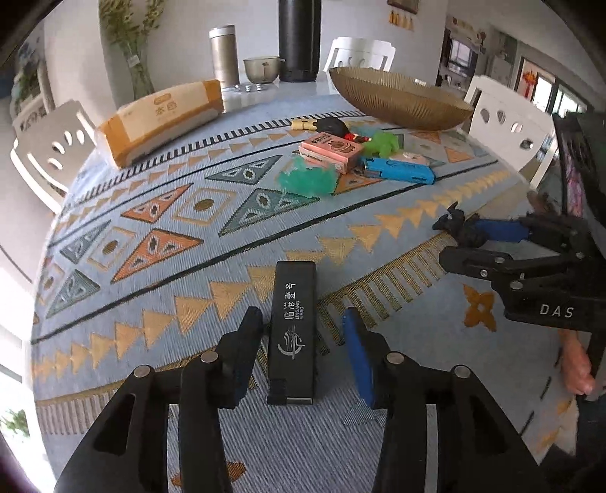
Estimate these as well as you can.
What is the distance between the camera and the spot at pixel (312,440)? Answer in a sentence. Relative to the camera, the spot at pixel (312,440) sits at a depth of 87 mm.
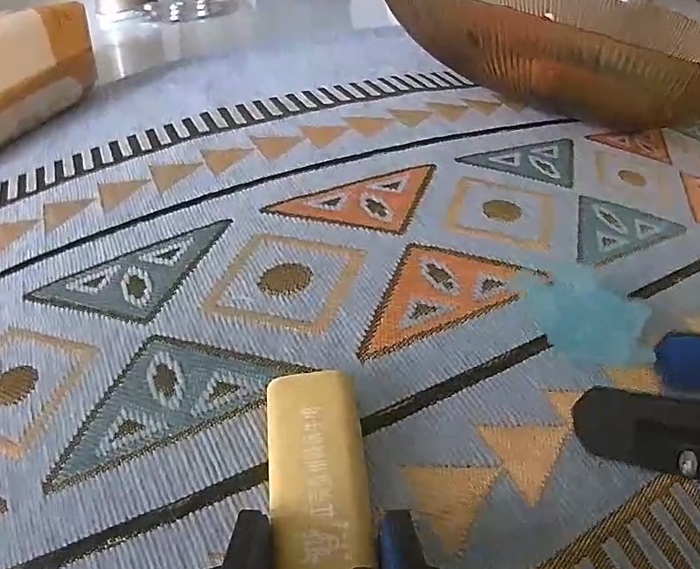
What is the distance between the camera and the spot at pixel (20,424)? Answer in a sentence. Relative to the camera, the spot at pixel (20,424) sits at a depth of 140 mm.
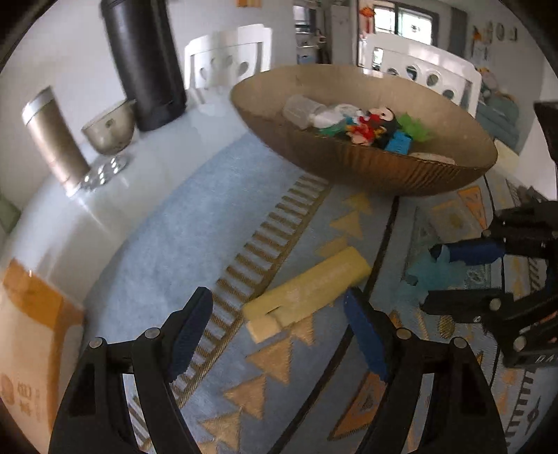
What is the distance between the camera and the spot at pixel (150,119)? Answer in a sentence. Relative to the camera, the spot at pixel (150,119) sits at a depth of 306 mm.
